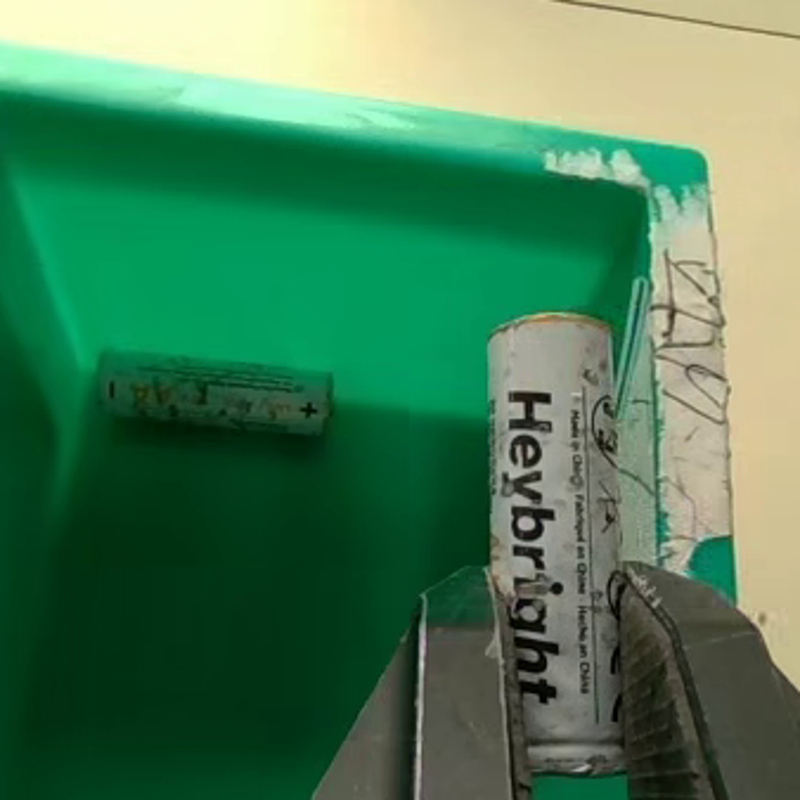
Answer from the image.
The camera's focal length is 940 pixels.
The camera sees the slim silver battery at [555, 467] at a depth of 10.6 centimetres.
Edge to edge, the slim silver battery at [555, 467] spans 1.4 centimetres.
